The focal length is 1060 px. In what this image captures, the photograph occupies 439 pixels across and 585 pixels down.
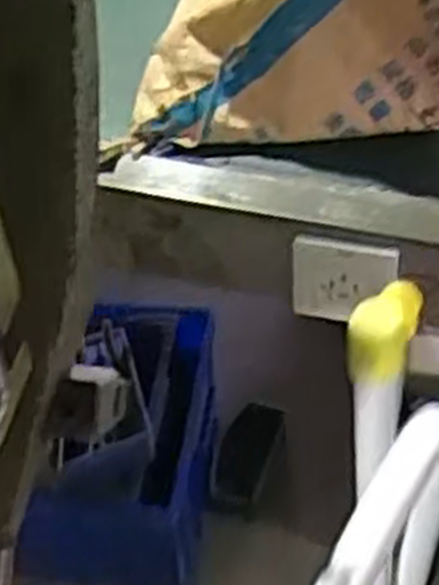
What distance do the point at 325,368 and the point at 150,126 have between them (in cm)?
94.6

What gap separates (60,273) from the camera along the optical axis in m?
0.305

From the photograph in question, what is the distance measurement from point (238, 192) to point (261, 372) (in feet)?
2.949

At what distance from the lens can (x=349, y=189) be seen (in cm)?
91.8

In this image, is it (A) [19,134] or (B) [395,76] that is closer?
(A) [19,134]

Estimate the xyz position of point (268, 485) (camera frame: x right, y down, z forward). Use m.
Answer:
(0.081, 0.324, 1.758)

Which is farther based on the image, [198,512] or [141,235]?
[198,512]

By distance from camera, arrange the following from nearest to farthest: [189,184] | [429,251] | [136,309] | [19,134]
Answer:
[19,134]
[429,251]
[189,184]
[136,309]

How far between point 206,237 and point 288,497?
0.933 metres

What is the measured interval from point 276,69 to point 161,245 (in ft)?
0.609

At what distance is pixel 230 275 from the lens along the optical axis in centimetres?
95.9

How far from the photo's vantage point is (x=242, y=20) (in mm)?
942

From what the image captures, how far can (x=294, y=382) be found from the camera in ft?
5.932

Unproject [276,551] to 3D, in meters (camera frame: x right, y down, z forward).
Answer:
(0.092, 0.424, 1.716)

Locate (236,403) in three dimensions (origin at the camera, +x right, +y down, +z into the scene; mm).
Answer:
(28, 184, 1741)

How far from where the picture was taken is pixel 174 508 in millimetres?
1622

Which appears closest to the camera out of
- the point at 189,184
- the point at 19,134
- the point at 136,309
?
the point at 19,134

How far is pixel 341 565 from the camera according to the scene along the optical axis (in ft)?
1.076

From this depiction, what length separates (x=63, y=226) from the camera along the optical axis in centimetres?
30.2

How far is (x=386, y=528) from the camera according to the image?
33.5 cm

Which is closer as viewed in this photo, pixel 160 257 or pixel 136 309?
pixel 160 257

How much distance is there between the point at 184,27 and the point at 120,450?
2.243ft

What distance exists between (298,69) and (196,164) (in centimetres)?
12.3
